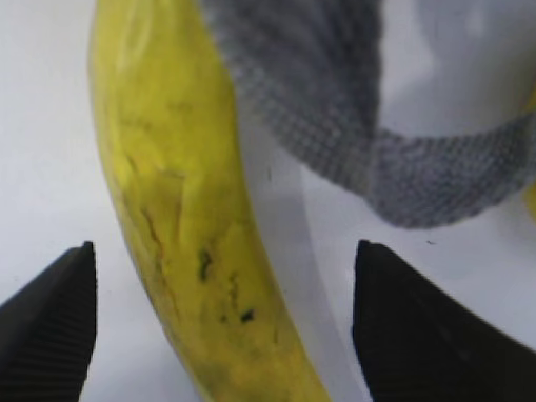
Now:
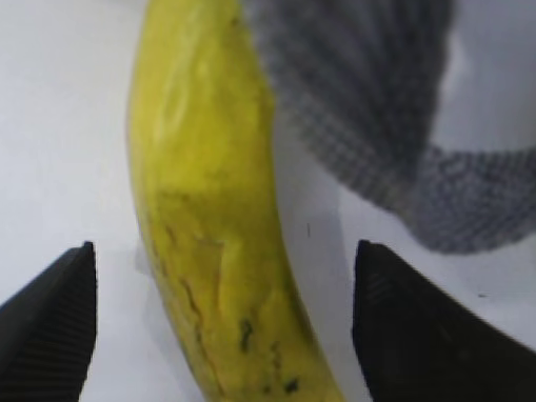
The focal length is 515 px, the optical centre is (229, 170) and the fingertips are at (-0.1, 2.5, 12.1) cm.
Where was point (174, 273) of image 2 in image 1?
[135, 203]
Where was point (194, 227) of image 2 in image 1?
[156, 158]
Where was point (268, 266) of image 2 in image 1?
[227, 200]
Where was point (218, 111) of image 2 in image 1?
[181, 43]
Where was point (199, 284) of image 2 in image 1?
[160, 214]
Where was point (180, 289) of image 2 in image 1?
[141, 219]
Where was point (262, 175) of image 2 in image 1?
[226, 112]
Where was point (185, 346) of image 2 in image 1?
[145, 276]
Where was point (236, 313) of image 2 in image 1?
[196, 243]
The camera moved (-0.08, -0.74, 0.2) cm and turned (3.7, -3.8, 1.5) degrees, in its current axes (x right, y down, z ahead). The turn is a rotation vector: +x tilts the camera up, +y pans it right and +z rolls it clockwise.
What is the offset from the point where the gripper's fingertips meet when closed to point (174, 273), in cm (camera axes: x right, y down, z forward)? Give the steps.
Match in image 1: (135, 203)
Lens distortion: small
With the camera's turn undone = (135, 203) rotated by (-3.7, 3.8, -1.5) degrees = (171, 238)
Disparity in y = 238 − 273 = -35 px
Pixels from centre = 238 − 170 = 68 px
Depth = (focal length × move down − pixels from centre × move ahead) ÷ disparity = (515 × (-0.74) − 68 × 0.2) ÷ (-35) = (-381.1 − 13.6) ÷ (-35) = -394.7 ÷ (-35) = 11.3 cm
Right of the camera = (x − centre x) × depth ÷ focal length = (174 − 229) × 11.3 ÷ 515 = -1.2 cm
Down from the camera = (y − centre y) × depth ÷ focal length = (273 − 170) × 11.3 ÷ 515 = 2.3 cm
Offset = (right, down, depth) − fingertips = (-1.2, 2.3, 11.3) − (-0.1, 2.5, 12.1) = (-1.1, -0.2, -0.8) cm
Would closing now pinch that exact spot? yes
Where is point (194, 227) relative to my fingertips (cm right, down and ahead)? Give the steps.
Match in image 1: (156, 158)
Lens distortion: small
With the camera's turn undone = (156, 158) rotated by (-3.7, 3.8, -1.5) degrees = (191, 193)
Disparity in y = 193 − 227 = -34 px
Pixels from centre = 193 − 170 = 23 px
Depth = (focal length × move down − pixels from centre × move ahead) ÷ disparity = (515 × (-0.74) − 23 × 0.2) ÷ (-34) = (-381.1 − 4.6) ÷ (-34) = -385.7 ÷ (-34) = 11.3 cm
Right of the camera = (x − centre x) × depth ÷ focal length = (194 − 229) × 11.3 ÷ 515 = -0.8 cm
Down from the camera = (y − centre y) × depth ÷ focal length = (227 − 170) × 11.3 ÷ 515 = 1.3 cm
Offset = (right, down, depth) − fingertips = (-0.8, 1.3, 11.3) − (-0.1, 2.5, 12.1) = (-0.7, -1.2, -0.8) cm
Would closing now pinch that exact spot? maybe
